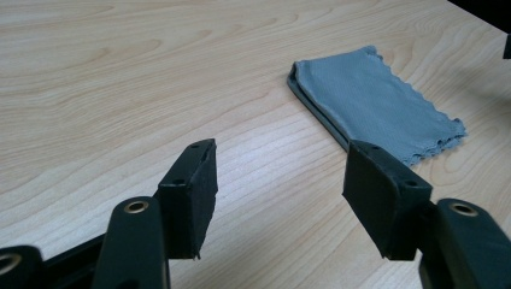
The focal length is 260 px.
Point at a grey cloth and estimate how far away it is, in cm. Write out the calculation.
Position in the image: (368, 106)
Opposite edges: (313, 59), (427, 155)
Size in pixels = √((427 − 313)² + (155 − 59)²) = 149 px
Actual size ≈ 12.3 cm
Distance = focal length × actual size / size in pixels = 260 × 12.3 / 149 = 21.5 cm
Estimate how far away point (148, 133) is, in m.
0.166
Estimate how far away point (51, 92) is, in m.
0.169
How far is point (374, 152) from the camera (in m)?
0.085
